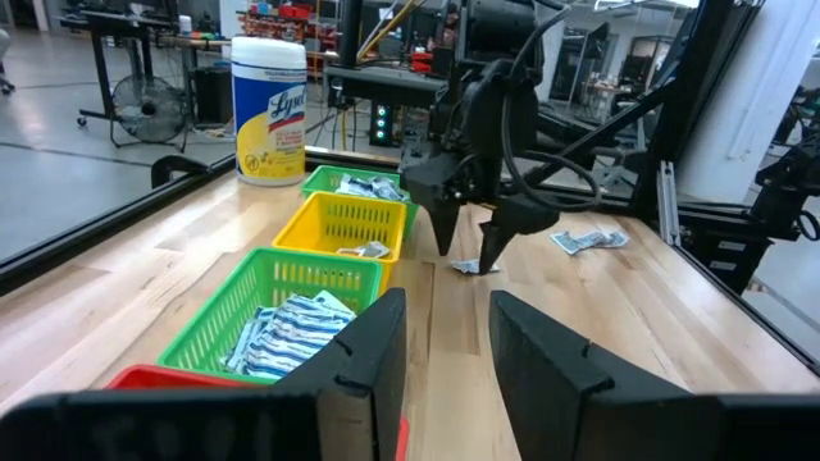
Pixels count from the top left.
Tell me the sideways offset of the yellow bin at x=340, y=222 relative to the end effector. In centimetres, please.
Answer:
Around 10.3 centimetres to the left.
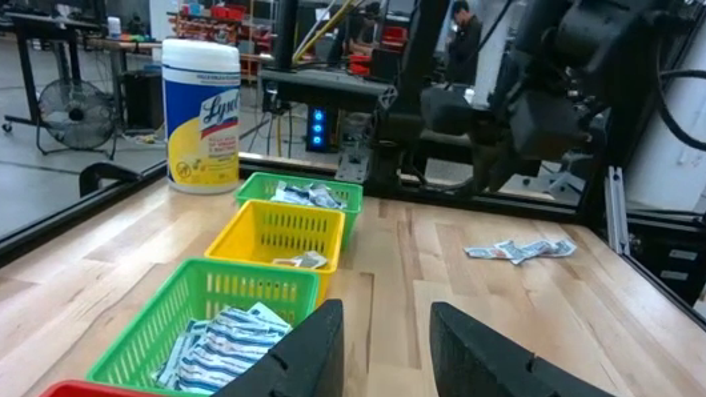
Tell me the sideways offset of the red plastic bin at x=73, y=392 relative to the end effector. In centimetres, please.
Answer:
Around 15.7 centimetres to the left.
